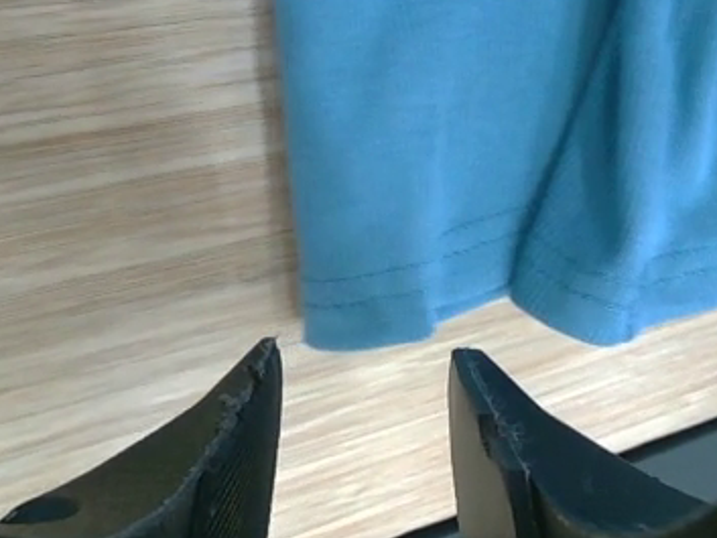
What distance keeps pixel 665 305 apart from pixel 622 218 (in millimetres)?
31

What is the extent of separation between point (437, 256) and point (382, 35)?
0.160 feet

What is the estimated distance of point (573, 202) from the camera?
0.177 meters

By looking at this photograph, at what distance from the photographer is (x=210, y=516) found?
0.084 meters

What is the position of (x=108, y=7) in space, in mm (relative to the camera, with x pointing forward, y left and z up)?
(138, 43, 45)

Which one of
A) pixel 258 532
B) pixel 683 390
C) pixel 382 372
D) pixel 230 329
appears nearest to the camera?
pixel 258 532

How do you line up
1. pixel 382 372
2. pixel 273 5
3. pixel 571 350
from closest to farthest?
pixel 273 5 < pixel 382 372 < pixel 571 350

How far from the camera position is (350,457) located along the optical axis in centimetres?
20.4

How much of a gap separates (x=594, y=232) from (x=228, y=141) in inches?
3.21

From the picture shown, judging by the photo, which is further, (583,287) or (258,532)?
(583,287)

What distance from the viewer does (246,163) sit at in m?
0.159

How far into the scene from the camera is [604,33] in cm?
17.2

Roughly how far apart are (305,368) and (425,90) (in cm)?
6.9

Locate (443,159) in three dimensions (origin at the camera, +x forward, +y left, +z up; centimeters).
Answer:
(16.8, -1.8, 2.3)

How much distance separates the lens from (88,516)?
73 mm

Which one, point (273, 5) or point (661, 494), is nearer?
point (661, 494)

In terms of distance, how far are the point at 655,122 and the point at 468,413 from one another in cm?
9.0

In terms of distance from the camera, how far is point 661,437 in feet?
0.828

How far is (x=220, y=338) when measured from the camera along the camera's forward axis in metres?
0.174

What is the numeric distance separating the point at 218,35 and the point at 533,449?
9.5 cm

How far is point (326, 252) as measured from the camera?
6.42 inches

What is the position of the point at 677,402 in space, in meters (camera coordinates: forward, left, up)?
(0.249, -0.101, -0.043)

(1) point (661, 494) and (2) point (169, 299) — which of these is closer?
(1) point (661, 494)
